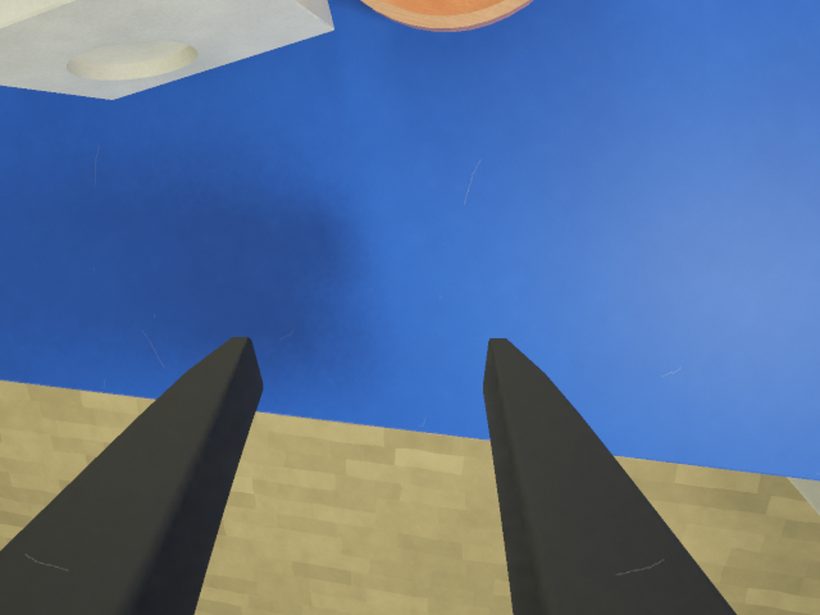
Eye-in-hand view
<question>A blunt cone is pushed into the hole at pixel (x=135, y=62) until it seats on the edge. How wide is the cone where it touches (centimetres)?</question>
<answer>4 centimeters.</answer>
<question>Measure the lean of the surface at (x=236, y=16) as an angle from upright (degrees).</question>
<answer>0 deg.</answer>
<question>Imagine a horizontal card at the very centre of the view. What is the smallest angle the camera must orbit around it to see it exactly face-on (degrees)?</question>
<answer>20 deg.</answer>
